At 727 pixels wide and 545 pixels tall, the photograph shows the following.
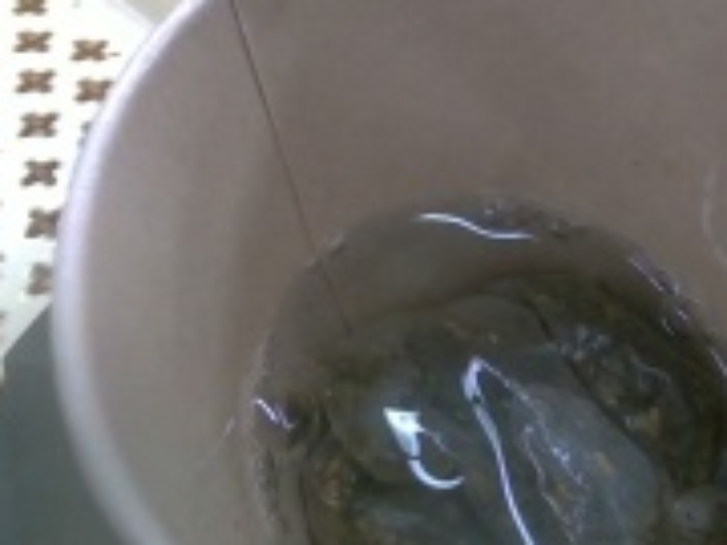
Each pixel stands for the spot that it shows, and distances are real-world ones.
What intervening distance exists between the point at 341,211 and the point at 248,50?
4.1 cm

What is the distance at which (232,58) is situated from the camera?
0.299 ft

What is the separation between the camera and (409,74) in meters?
0.112

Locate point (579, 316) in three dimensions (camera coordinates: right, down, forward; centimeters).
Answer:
(3.6, 0.7, 14.5)

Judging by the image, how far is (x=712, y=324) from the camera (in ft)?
0.416

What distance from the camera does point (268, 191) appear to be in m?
0.109

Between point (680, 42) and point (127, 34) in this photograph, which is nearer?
point (680, 42)

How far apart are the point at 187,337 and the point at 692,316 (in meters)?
0.078

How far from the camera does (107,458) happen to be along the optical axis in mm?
64

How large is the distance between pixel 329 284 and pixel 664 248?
5.1 cm

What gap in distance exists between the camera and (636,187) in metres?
0.126

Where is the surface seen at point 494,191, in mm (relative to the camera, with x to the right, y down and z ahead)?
(21, -13, 139)

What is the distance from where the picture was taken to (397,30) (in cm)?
10.4

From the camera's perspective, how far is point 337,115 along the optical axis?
112 mm

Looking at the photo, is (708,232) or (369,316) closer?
(708,232)

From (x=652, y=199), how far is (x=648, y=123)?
16 mm

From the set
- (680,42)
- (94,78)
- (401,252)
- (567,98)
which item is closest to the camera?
(680,42)

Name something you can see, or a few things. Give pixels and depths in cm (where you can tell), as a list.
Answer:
- cup [579,119]: 12.0 cm
- wet tea bag [518,462]
